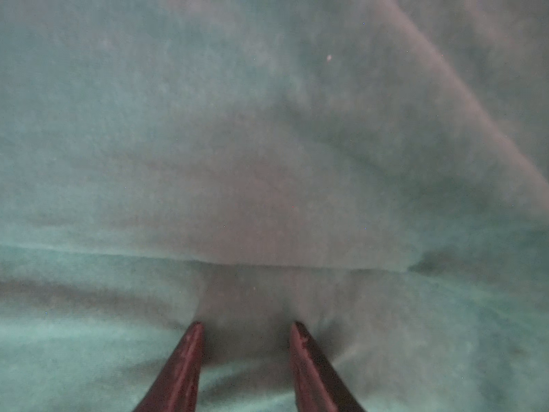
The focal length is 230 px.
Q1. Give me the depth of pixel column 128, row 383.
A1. about 92 millimeters

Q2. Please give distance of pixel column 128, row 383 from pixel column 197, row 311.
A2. about 43 millimeters

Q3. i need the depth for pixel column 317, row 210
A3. about 97 millimeters

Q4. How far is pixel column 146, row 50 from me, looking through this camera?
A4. about 82 millimeters

